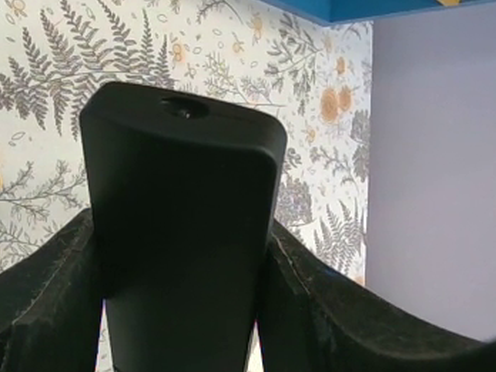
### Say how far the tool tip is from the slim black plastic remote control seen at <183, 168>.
Looks like 49 mm.

